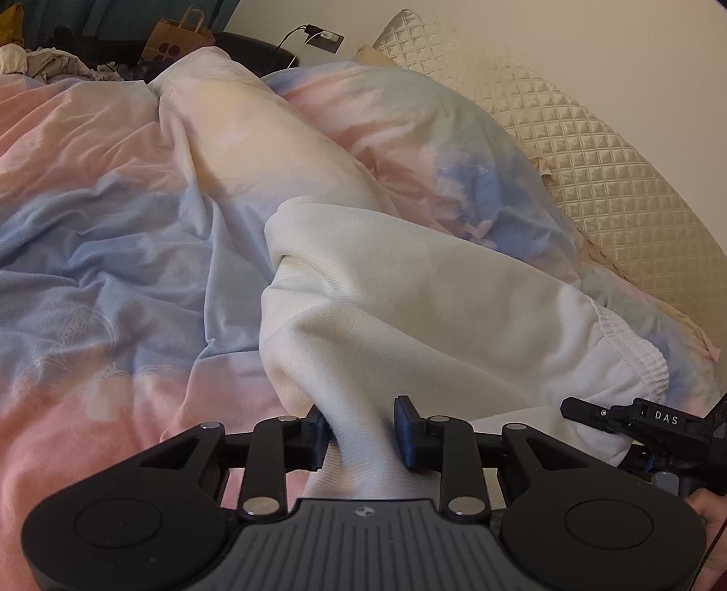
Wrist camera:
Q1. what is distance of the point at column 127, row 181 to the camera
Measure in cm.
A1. 28.1 centimeters

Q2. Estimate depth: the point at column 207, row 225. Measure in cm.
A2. 28.7 centimeters

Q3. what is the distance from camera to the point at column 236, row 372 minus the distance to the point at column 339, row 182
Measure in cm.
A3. -8.7 centimeters

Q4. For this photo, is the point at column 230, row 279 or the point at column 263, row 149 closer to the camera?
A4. The point at column 230, row 279

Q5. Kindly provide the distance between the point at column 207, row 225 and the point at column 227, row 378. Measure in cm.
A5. 15.1 centimeters

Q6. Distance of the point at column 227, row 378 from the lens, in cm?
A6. 20.6 centimeters

